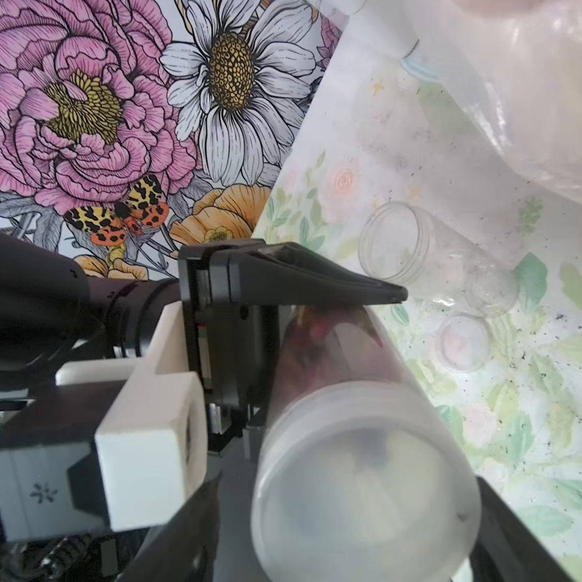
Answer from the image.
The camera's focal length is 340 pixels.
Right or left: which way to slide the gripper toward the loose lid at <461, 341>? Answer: Right
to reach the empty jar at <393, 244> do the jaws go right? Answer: Yep
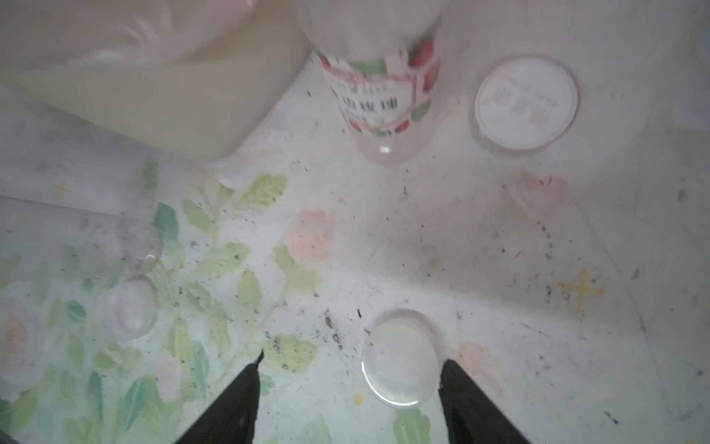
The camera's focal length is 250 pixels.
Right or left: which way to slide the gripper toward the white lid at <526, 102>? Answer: Right
